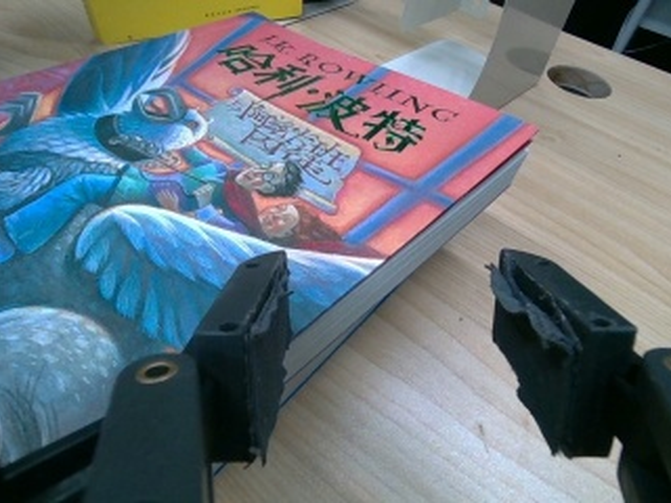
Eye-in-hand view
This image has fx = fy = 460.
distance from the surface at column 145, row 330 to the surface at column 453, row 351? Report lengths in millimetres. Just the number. 113
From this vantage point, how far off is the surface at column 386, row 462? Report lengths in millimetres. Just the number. 147
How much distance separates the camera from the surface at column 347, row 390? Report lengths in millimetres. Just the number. 162
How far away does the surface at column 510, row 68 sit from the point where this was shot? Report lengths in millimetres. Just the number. 271
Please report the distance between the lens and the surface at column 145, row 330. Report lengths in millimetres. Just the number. 114
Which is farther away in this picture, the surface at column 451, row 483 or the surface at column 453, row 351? surface at column 453, row 351
